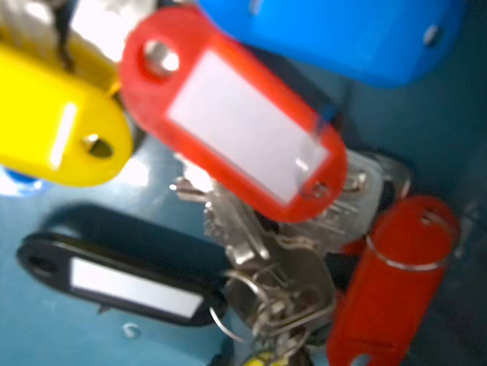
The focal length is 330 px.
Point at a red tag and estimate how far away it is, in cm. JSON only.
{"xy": [221, 110], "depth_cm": 5.6}
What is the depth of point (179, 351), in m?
0.092
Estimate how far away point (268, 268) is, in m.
0.075
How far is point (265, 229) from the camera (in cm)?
7.5
